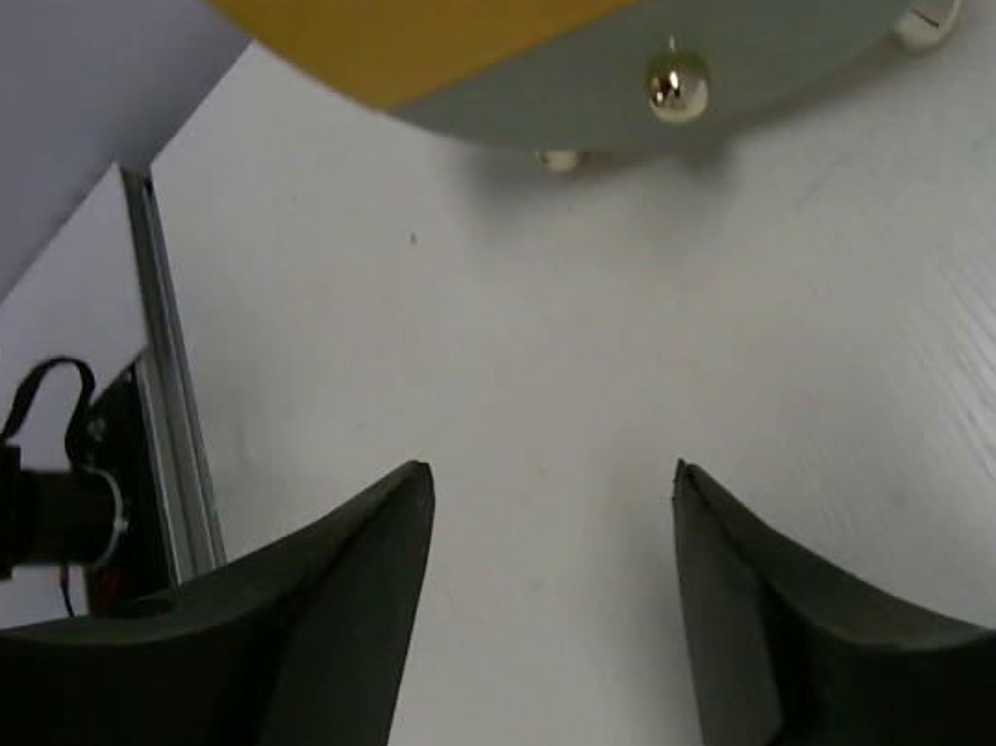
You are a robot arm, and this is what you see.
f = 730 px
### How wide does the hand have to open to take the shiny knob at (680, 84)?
0.021 m

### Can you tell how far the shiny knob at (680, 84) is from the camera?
0.244 m

